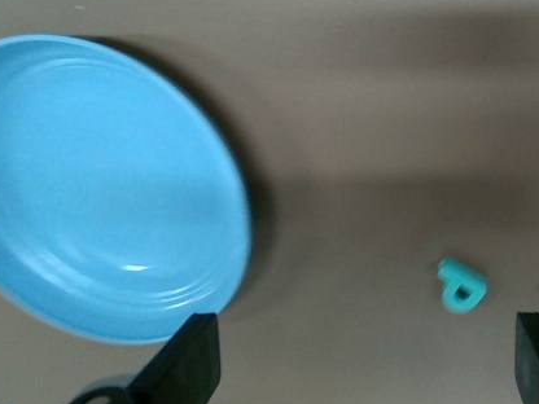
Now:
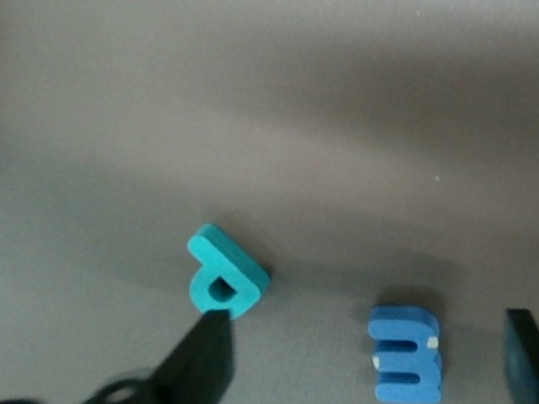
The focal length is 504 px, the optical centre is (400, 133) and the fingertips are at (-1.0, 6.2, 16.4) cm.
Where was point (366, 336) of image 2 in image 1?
out of view
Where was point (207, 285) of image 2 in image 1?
[452, 294]
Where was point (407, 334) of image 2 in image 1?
out of view
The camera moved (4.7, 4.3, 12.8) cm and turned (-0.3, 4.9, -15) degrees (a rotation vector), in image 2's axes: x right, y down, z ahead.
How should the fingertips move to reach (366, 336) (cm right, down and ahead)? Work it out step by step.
In image 1: out of view, so can't triangulate
Depth ≈ 17.9 cm
Right of the camera = (x − centre x) × depth / focal length = (366 − 400) × 17.9 / 504 = -1.2 cm
Down from the camera = (y − centre y) × depth / focal length = (336 − 133) × 17.9 / 504 = 7.2 cm
From the fingertips = (right, down, depth) − fingertips = (-1.2, 7.2, 17.9) − (-1.0, 6.2, 16.4) = (-0.2, 1.0, 1.5) cm
Between the fingers? maybe
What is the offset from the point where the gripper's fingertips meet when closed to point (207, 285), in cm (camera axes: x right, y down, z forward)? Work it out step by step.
In image 1: (452, 294)
Lens distortion: small
Without the rotation = (452, 294) rotated by (0.3, -4.9, 15) degrees = (366, 293)
Shift in x = 366 − 207 = 159 px
Pixels from centre = 366 − 400 = -34 px
Depth = (focal length × move right − pixels from centre × move ahead) / shift = (504 × 4.7 − (-34) × 12.8) / 159 = (2368.8 − (-435.2)) / 159 = 2804 / 159 = 17.6 cm
Right of the camera = (x − centre x) × depth / focal length = (207 − 400) × 17.6 / 504 = -6.7 cm
Down from the camera = (y − centre y) × depth / focal length = (285 − 133) × 17.6 / 504 = 5.3 cm
From the fingertips = (right, down, depth) − fingertips = (-6.7, 5.3, 17.6) − (-1.0, 6.2, 16.4) = (-5.7, -0.9, 1.2) cm
Between the fingers? no
